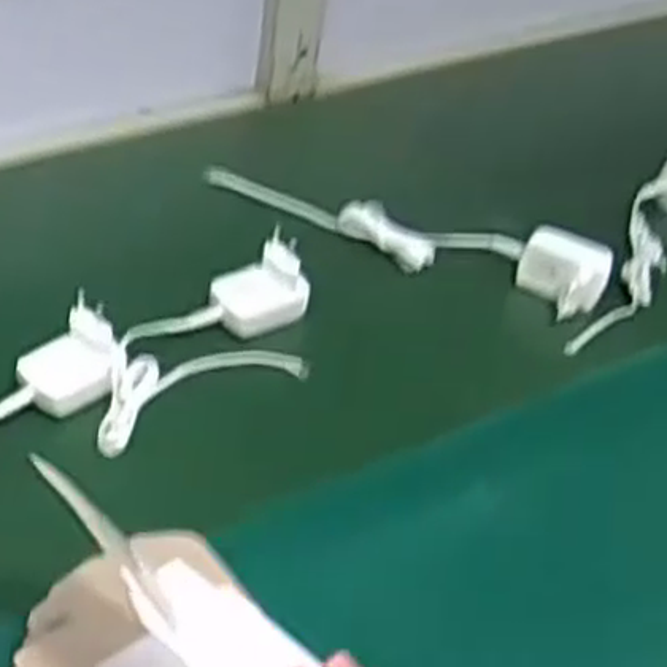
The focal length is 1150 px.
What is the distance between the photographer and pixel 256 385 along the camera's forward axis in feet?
2.458

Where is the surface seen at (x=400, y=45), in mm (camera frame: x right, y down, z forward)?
(104, -453, 1875)

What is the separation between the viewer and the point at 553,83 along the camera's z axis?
5.257ft

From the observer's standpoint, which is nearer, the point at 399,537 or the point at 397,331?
the point at 399,537

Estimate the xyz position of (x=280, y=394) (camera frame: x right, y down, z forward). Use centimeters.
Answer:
(-3.4, 4.0, 74.4)

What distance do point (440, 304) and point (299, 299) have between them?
11.6 cm

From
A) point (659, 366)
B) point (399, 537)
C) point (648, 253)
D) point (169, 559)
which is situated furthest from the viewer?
point (648, 253)

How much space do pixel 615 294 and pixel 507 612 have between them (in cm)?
32.2

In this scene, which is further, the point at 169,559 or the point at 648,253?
the point at 648,253

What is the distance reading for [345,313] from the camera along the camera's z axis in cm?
81.2

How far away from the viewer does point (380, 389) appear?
742mm

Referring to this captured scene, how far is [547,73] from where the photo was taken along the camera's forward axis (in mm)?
1608

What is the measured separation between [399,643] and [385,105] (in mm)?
529

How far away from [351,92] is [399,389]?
0.374m

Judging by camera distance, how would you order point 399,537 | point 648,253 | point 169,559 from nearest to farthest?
point 169,559 → point 399,537 → point 648,253

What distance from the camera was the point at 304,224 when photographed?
0.902 metres

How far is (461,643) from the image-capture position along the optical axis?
0.622 metres

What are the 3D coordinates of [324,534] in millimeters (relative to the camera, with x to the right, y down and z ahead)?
(-5, 119, 678)

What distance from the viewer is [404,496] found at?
68.5 centimetres

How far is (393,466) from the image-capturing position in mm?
701

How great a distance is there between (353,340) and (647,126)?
2.908 ft

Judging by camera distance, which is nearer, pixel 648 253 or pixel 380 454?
pixel 380 454

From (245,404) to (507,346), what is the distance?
0.187 metres
